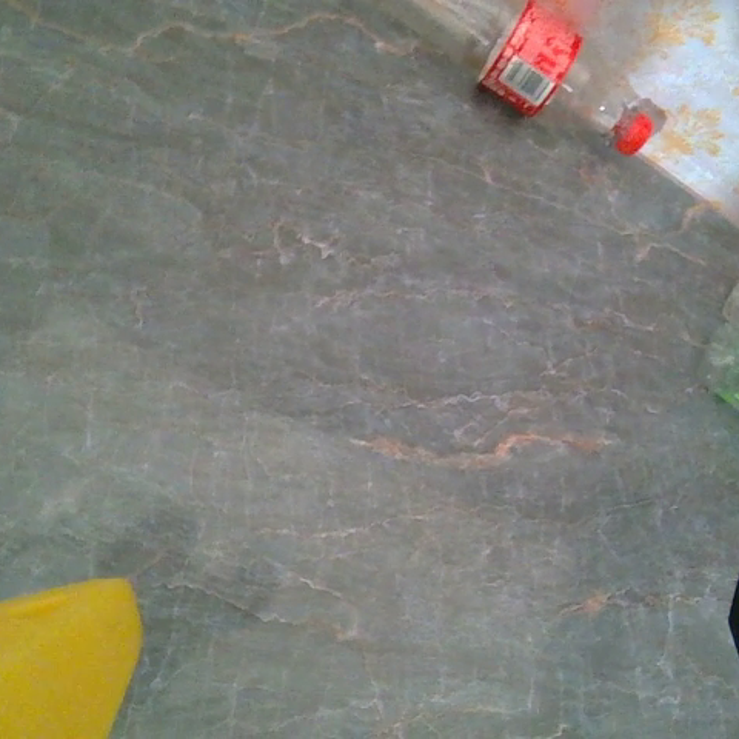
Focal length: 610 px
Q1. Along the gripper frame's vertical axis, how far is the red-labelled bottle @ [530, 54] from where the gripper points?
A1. up by 8.7cm

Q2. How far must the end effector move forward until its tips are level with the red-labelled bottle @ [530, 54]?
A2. 38.0cm

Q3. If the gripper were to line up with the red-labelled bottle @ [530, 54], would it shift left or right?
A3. right

